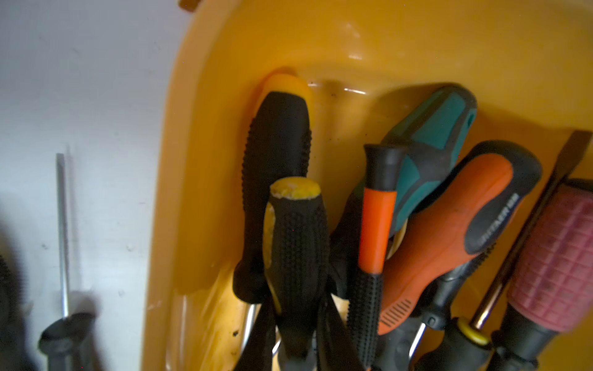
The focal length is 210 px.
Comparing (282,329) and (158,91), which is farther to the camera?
(158,91)

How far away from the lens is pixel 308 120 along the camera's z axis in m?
0.086

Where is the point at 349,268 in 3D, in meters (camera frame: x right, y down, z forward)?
(0.023, 0.035, 0.090)

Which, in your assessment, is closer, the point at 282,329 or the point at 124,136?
the point at 282,329

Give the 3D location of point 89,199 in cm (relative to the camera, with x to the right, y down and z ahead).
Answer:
(-10.1, 0.8, 10.2)

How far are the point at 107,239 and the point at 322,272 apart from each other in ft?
0.361

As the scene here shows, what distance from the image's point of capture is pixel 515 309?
0.090 m

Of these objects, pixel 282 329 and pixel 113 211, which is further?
pixel 113 211

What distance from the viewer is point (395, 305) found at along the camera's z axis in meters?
0.096

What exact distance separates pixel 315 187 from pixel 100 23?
11.8cm

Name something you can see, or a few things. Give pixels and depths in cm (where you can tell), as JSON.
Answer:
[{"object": "black knurled screwdriver", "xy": [296, 231], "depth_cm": 6.7}, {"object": "mustard-yellow storage box", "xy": [225, 48]}]

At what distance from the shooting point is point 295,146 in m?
0.082

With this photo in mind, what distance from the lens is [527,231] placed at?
0.294 ft

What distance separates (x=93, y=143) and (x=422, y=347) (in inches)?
8.17

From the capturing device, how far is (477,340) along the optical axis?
0.340ft

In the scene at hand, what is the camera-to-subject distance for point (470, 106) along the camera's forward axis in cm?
8.8

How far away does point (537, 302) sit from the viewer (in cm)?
8.2

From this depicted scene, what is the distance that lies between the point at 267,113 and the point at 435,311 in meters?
0.132
